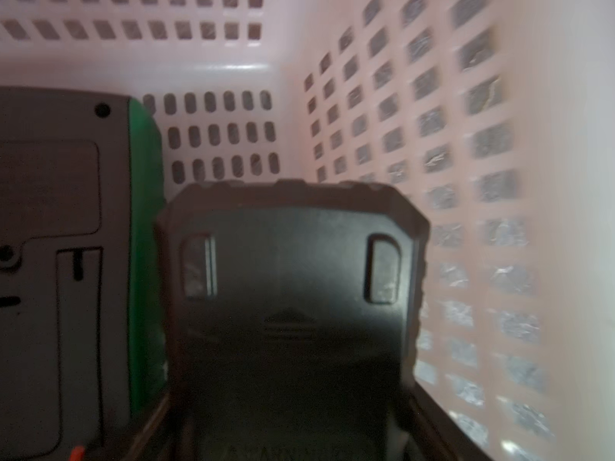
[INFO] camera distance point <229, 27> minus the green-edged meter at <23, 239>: 1.3 in
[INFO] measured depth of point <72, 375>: 3.1 in
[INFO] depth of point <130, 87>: 4.6 in
